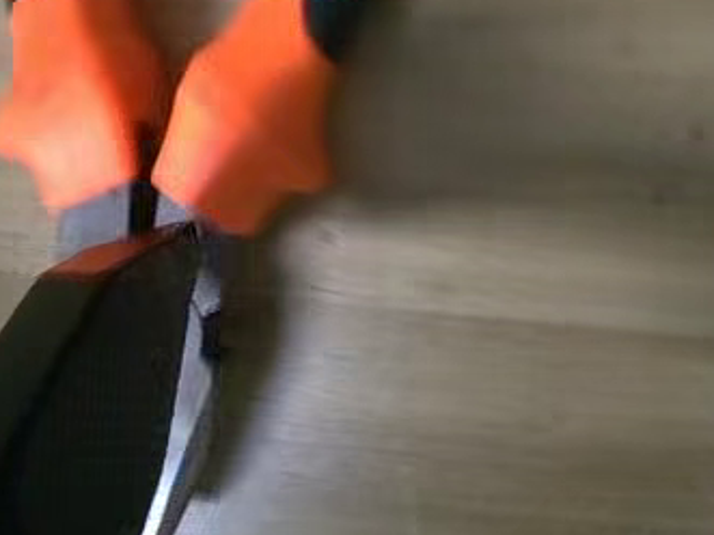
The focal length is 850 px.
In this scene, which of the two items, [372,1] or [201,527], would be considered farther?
[201,527]

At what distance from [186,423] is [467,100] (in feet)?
0.197

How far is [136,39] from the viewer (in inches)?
4.53

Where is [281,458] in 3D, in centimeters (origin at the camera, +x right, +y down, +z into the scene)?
(-1.1, 2.8, 13.3)

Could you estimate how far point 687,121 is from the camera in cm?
11.3

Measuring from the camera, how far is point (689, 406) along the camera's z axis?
4.79 inches

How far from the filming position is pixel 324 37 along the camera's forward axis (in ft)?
0.357

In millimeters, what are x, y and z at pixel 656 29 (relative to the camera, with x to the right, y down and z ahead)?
(41, -33, 111)

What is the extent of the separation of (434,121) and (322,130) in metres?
0.016

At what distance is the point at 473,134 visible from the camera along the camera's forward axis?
0.387 feet

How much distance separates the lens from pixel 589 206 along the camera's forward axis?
11.8cm

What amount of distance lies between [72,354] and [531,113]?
71 millimetres

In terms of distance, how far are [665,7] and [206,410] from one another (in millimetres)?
86

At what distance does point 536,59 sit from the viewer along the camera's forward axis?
0.375 feet

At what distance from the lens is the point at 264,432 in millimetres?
132

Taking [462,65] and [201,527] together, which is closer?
[462,65]

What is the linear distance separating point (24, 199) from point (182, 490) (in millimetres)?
50

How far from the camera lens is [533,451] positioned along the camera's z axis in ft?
0.417

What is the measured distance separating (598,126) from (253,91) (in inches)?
1.87

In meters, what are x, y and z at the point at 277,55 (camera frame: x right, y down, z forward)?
(-0.010, -0.027, 0.107)

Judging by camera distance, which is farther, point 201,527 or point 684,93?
point 201,527
